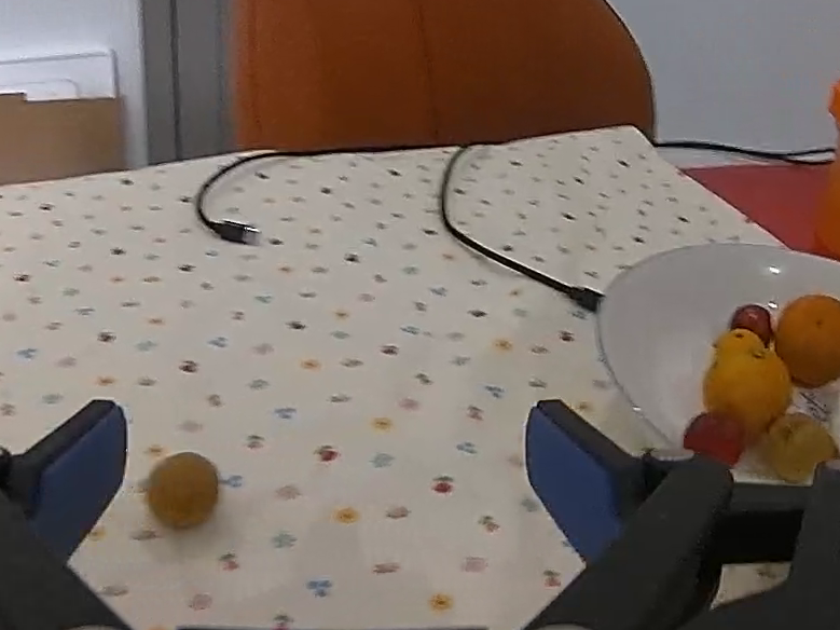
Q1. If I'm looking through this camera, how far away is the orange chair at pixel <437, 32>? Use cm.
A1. about 75.1 cm

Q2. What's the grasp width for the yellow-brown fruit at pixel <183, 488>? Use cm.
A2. about 2.6 cm

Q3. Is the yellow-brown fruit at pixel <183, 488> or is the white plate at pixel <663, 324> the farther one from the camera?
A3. the white plate

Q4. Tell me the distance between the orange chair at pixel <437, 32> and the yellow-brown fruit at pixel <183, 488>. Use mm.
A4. about 583 mm

